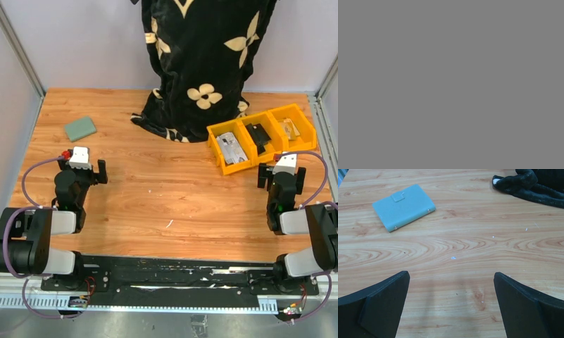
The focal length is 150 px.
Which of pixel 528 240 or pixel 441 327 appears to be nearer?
pixel 441 327

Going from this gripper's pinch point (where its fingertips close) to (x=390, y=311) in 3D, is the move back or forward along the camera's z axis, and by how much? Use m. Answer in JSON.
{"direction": "back", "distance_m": 0.036}

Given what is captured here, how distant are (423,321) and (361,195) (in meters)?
0.326

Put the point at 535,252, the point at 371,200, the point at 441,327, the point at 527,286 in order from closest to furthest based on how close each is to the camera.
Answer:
1. the point at 441,327
2. the point at 527,286
3. the point at 535,252
4. the point at 371,200

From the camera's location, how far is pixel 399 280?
0.427 ft

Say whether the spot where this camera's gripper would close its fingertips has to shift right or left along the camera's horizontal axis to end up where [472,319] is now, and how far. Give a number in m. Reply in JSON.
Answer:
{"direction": "right", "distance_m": 0.030}

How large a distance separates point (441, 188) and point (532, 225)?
0.213 m

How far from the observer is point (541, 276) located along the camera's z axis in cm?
22.7

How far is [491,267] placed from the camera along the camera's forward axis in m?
0.240

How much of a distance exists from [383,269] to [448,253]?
112 millimetres

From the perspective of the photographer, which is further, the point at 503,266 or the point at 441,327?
the point at 503,266

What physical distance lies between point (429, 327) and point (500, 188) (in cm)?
29.9

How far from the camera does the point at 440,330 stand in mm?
196

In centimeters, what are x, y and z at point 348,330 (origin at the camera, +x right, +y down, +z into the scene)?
(-4.6, 3.5, 6.6)

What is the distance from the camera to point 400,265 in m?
0.252

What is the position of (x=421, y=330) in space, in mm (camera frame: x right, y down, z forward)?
(-39, 102, 198)

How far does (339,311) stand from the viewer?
0.061 metres

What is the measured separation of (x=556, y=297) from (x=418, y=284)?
19.7cm

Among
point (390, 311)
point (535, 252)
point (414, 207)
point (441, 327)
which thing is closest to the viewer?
point (390, 311)

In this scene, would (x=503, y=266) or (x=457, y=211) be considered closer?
(x=503, y=266)

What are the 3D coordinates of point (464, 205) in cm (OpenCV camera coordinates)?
(2.7, -10.0, 31.9)

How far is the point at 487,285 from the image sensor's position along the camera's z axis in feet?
0.739

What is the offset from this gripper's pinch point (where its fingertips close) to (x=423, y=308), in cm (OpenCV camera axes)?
(-3.8, 5.7, 6.4)

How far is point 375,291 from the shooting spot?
93 mm

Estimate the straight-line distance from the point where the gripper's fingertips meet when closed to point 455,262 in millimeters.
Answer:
100

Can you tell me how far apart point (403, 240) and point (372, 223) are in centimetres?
8.6

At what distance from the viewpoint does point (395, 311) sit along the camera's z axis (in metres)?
0.123
